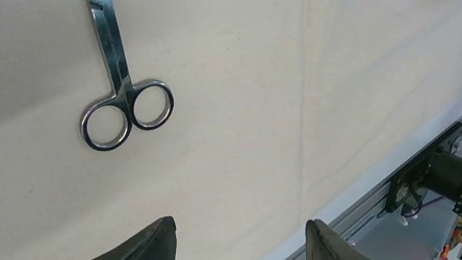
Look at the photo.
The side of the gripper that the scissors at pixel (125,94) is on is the left.
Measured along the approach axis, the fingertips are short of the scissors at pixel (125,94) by 3.2 in.
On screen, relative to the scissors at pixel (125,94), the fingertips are lower.
